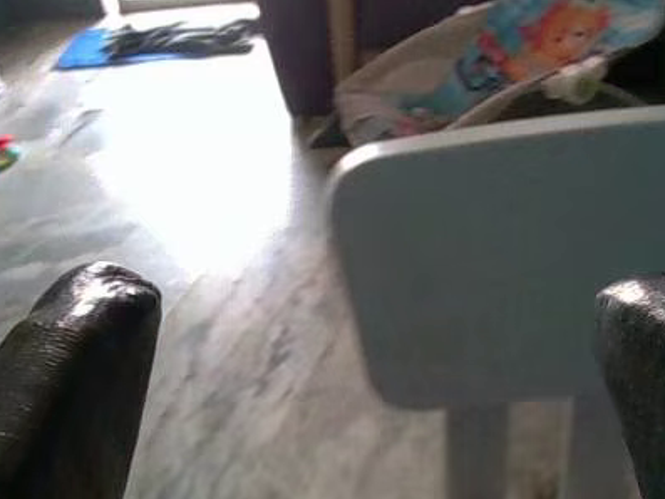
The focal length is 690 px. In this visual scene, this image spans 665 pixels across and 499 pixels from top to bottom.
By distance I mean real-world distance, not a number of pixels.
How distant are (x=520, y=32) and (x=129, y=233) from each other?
95.0 centimetres

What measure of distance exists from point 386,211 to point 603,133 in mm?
130

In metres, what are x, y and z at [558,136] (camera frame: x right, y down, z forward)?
(0.127, -0.063, 0.384)

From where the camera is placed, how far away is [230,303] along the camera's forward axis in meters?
1.253

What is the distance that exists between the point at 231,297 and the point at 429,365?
0.859m

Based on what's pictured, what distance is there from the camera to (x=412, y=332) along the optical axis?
0.431 m

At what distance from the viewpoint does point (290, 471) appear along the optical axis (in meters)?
0.968

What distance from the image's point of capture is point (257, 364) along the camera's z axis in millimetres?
1133

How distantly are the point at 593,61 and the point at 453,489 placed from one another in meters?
0.984

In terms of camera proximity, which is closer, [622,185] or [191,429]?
[622,185]

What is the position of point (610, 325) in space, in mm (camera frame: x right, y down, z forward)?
(40, 11, 98)

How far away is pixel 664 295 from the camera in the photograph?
89 mm

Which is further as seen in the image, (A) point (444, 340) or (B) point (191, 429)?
(B) point (191, 429)

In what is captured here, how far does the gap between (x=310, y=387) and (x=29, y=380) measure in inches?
40.84

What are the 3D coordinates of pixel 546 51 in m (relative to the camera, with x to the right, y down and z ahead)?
(0.454, -0.419, 1.447)

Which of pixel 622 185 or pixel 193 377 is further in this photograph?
pixel 193 377

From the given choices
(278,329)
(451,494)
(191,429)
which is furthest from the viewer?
(278,329)

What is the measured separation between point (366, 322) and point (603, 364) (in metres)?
0.327

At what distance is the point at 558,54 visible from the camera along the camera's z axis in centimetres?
141.9

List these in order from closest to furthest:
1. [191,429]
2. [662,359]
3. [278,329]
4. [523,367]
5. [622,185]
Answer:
[662,359] < [622,185] < [523,367] < [191,429] < [278,329]

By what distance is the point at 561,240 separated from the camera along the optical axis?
40.6cm

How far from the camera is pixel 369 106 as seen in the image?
138.4cm

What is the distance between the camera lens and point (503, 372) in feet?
1.475
